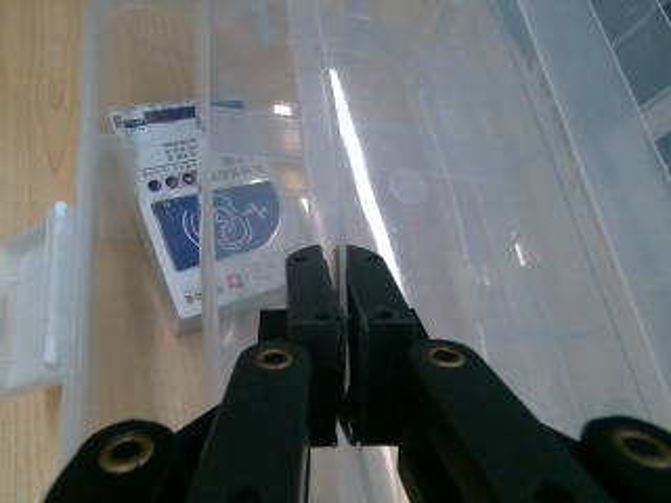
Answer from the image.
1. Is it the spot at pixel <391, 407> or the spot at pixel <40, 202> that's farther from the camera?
spot at pixel <40, 202>
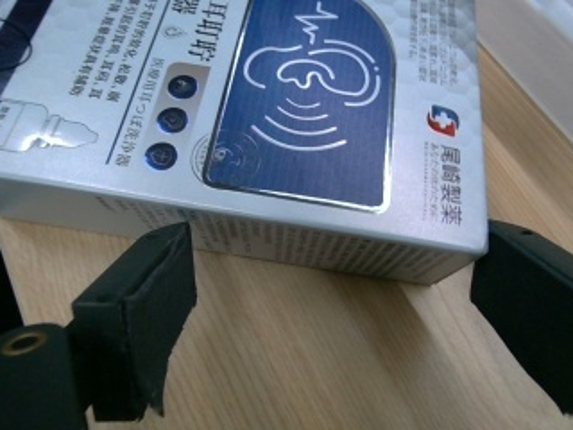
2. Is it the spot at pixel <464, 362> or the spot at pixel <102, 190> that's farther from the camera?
spot at pixel <464, 362>
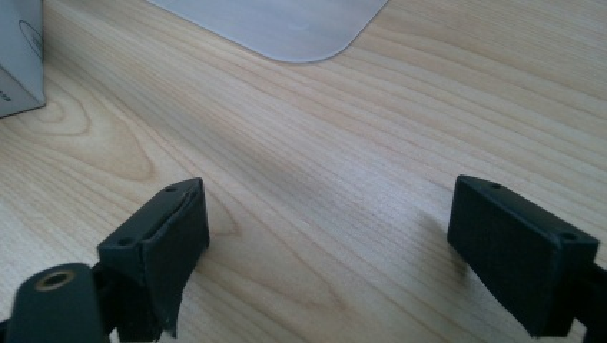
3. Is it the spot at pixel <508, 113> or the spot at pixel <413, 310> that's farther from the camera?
spot at pixel <508, 113>
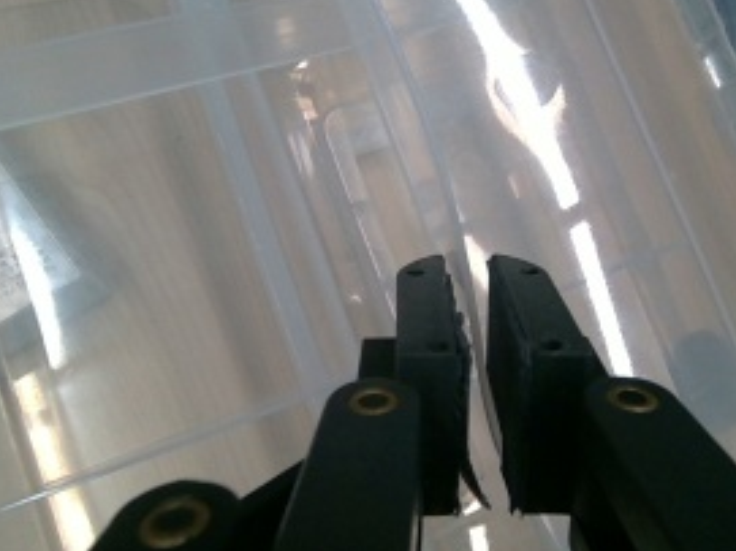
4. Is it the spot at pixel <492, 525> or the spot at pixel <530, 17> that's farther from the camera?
spot at pixel <530, 17>
